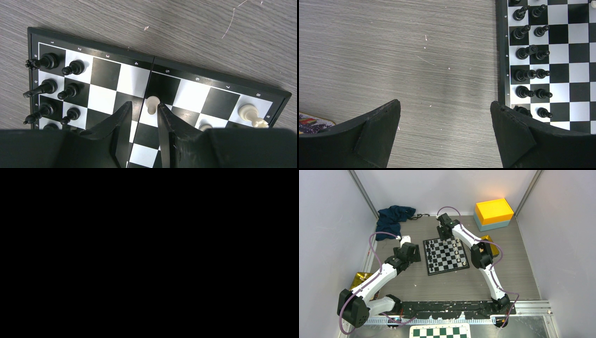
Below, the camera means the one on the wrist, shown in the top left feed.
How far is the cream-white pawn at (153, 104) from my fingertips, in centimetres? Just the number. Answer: 1.3
